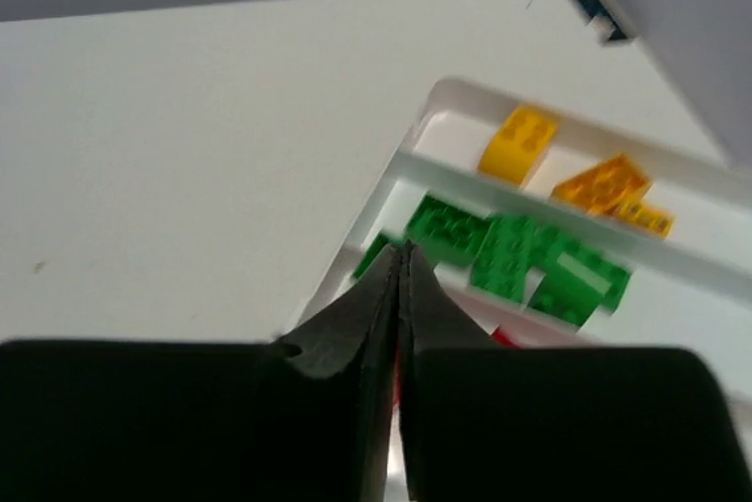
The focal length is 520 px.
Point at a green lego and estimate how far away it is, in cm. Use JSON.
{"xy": [499, 270], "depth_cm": 31.2}
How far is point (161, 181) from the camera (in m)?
0.354
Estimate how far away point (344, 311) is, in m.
0.095
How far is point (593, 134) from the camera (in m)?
0.377
